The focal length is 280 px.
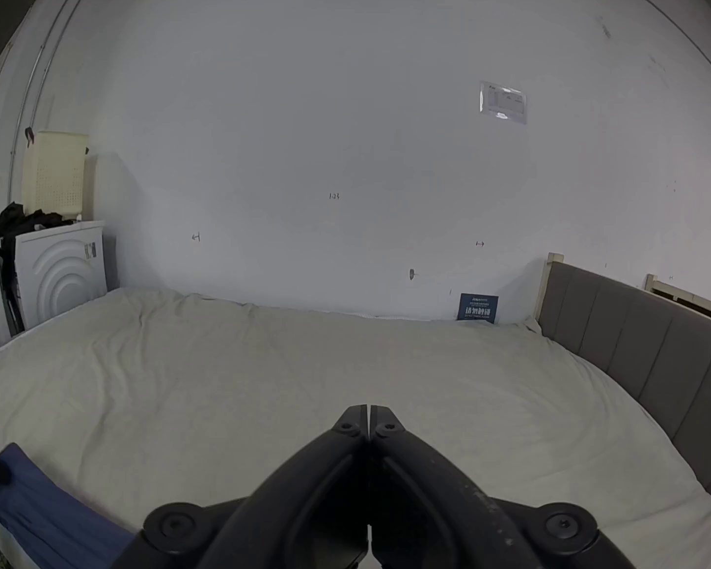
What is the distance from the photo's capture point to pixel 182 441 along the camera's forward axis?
0.385m

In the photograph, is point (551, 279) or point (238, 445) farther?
point (551, 279)

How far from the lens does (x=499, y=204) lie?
1.025 metres

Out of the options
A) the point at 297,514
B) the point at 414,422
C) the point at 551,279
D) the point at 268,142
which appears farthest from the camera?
the point at 268,142

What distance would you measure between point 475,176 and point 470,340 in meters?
0.652

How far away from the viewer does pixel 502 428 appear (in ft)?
1.531

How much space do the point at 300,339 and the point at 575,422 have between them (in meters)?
0.782

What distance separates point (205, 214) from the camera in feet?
3.707

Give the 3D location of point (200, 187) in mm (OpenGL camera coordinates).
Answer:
(-710, 438, -1103)

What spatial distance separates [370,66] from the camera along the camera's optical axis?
3.047ft

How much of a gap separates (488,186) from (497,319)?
584 mm

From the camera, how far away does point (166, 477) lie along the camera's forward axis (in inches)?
11.91

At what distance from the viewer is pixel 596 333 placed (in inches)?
25.15

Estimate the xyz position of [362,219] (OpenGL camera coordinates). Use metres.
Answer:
(0.025, 0.256, -1.087)

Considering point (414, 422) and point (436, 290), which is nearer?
point (414, 422)

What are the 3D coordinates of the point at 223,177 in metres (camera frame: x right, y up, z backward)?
(-0.585, 0.468, -1.085)

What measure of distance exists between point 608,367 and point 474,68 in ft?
4.070

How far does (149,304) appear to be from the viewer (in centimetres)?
94.2

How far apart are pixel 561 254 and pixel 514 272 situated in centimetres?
23.3

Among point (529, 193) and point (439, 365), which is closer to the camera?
point (439, 365)

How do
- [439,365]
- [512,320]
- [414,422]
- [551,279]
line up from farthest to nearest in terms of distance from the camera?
[512,320] > [551,279] > [439,365] > [414,422]

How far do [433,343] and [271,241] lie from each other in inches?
29.95

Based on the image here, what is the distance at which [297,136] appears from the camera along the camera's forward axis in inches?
40.41
